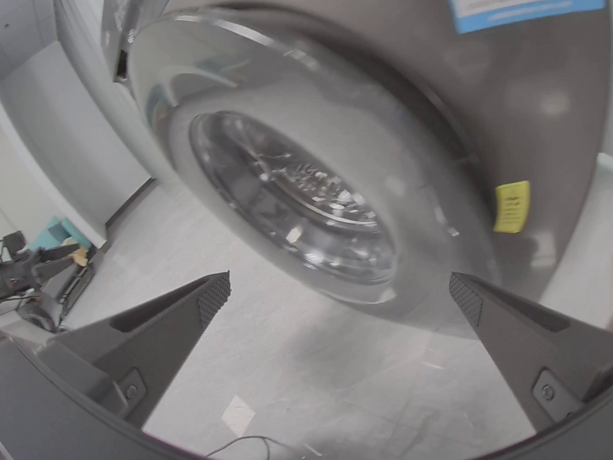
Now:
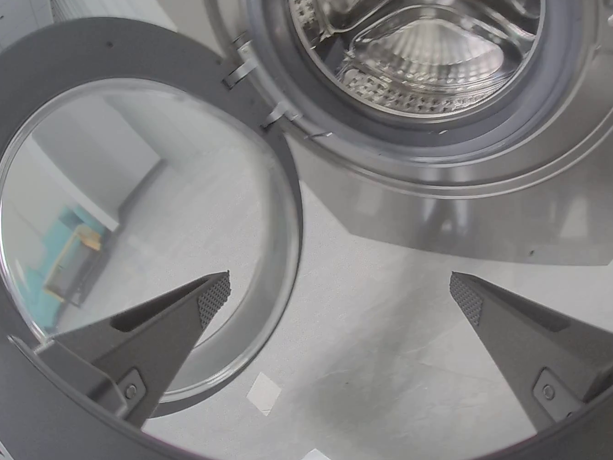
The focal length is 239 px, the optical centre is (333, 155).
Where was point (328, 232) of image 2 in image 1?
[290, 277]
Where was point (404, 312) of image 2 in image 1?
[340, 355]
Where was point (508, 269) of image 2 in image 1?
[427, 331]
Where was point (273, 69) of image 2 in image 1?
[227, 190]
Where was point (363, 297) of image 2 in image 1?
[311, 338]
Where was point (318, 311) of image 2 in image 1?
[275, 345]
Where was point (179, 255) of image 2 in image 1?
[163, 280]
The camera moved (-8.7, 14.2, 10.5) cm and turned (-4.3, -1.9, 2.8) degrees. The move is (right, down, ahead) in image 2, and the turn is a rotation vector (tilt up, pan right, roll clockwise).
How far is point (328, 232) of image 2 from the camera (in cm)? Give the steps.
In image 1: (290, 277)
Lens distortion: too large to triangulate
Estimated depth ≈ 71.1 cm
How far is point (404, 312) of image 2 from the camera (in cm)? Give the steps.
In image 1: (340, 355)
Lens distortion: too large to triangulate
Estimated depth ≈ 43.0 cm
